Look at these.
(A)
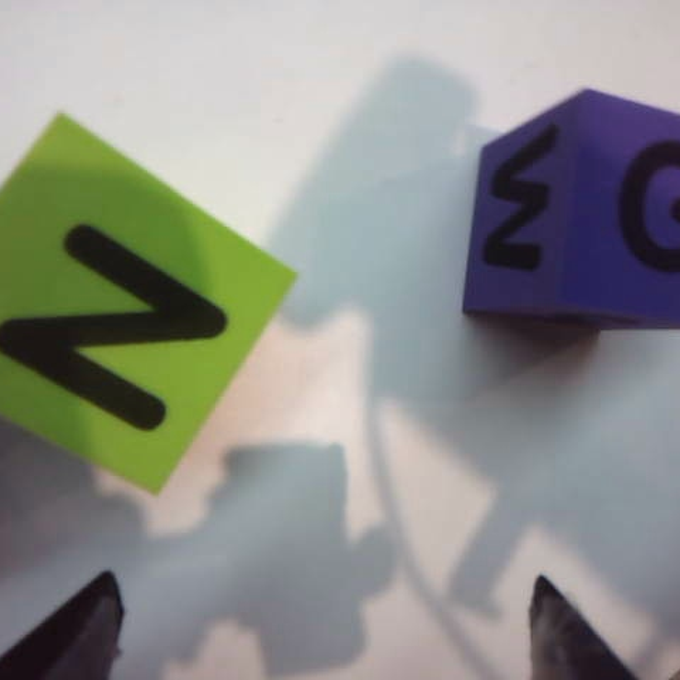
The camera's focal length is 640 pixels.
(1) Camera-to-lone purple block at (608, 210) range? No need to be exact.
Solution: 149 mm
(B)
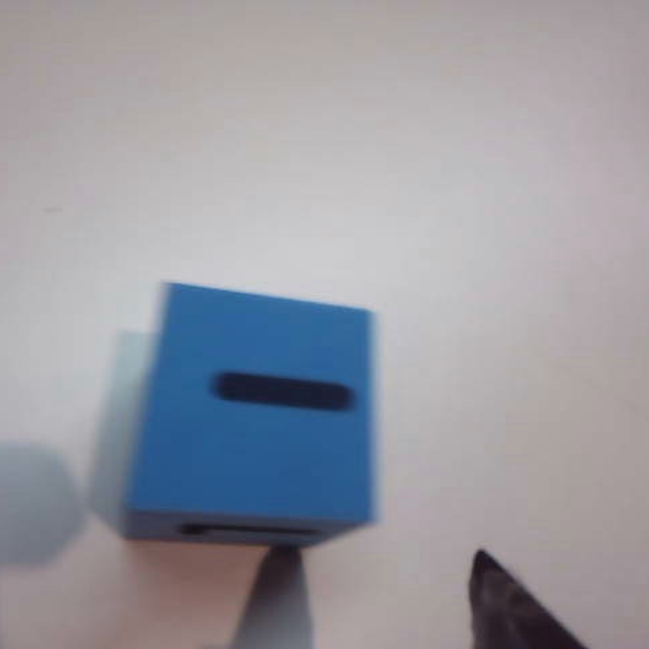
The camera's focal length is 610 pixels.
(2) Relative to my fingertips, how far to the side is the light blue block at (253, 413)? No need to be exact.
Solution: 3 mm right
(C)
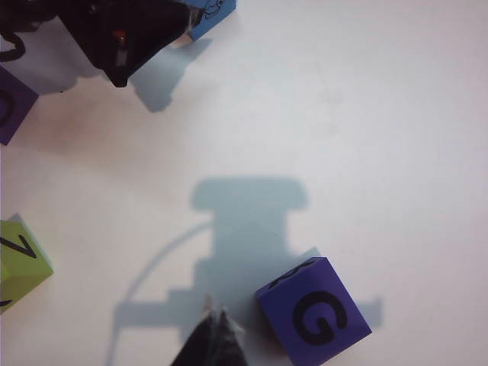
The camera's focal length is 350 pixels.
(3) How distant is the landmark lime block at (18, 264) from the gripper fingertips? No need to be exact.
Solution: 203 mm
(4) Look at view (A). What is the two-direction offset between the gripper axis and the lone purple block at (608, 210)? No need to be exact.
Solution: 60 mm right, then 33 mm up
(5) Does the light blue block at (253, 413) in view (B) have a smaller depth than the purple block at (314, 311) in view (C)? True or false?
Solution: true
